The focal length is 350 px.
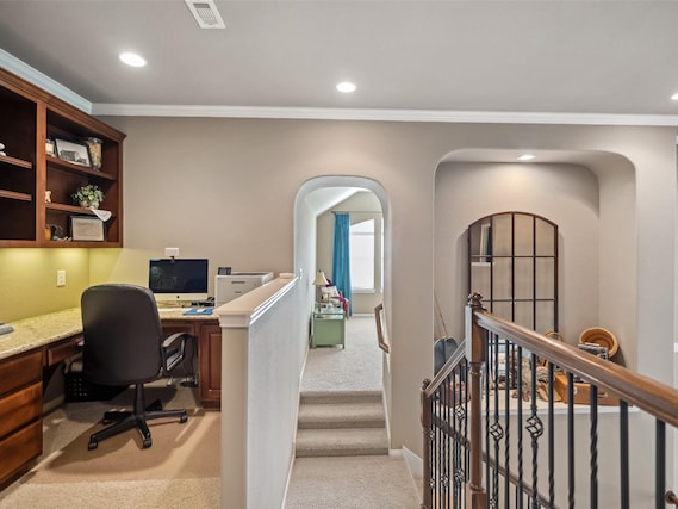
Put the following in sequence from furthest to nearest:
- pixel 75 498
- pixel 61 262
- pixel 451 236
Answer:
pixel 451 236 > pixel 61 262 > pixel 75 498

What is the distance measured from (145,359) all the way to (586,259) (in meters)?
4.47

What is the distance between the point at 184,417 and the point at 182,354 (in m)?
0.51

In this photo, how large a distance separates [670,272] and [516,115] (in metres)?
2.08

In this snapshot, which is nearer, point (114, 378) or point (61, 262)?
point (114, 378)

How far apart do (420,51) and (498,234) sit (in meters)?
2.45

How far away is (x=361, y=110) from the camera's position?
3.11 meters

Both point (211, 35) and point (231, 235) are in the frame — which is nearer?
point (211, 35)

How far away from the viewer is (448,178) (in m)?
3.97

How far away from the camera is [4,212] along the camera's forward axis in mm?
2461

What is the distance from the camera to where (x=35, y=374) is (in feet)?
6.86

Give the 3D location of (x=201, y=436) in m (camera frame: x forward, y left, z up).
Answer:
(2.55, 1.00, -1.33)

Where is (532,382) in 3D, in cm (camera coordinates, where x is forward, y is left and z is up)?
(114, -65, -43)

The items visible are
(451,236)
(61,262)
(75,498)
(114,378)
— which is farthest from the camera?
(451,236)

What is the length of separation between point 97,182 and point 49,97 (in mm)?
858

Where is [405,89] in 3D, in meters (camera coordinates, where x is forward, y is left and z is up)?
(2.73, -0.53, 1.30)

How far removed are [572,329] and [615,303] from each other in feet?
1.77

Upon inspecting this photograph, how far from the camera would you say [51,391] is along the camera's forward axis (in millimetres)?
2965

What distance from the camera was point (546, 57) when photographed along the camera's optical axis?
2254mm

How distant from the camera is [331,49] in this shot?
7.25 feet

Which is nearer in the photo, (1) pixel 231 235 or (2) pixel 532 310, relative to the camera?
(1) pixel 231 235

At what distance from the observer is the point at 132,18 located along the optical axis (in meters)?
1.97

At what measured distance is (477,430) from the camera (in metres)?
1.38
